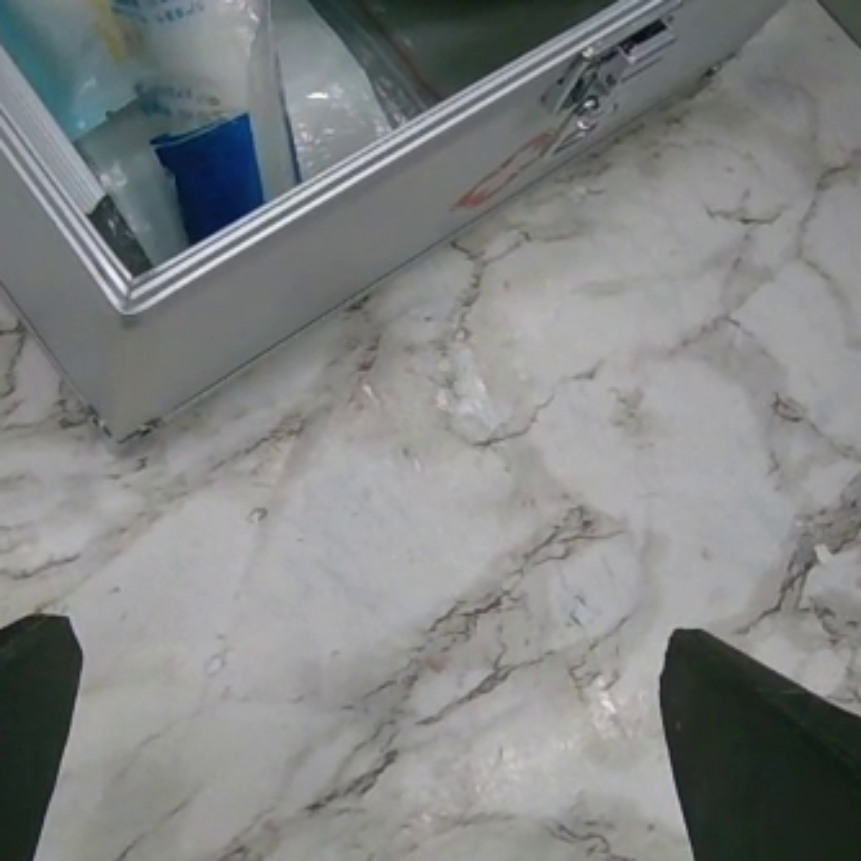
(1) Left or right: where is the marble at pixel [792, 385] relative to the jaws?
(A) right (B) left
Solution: (A) right
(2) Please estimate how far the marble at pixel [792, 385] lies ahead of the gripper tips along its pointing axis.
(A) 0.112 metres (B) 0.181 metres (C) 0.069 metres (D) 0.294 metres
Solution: (B) 0.181 metres
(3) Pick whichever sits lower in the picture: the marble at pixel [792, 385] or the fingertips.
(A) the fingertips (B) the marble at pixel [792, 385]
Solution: (A) the fingertips
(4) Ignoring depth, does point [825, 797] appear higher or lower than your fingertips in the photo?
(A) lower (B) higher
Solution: (A) lower
